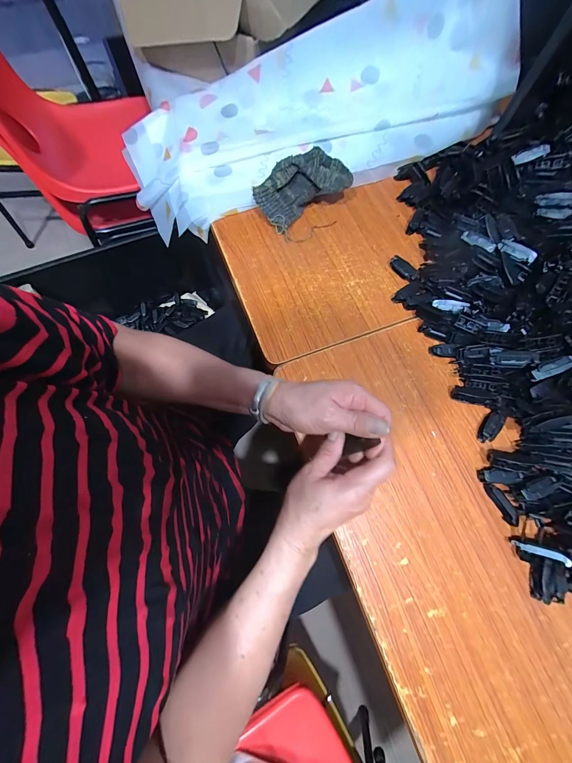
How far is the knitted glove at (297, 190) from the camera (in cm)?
45.1
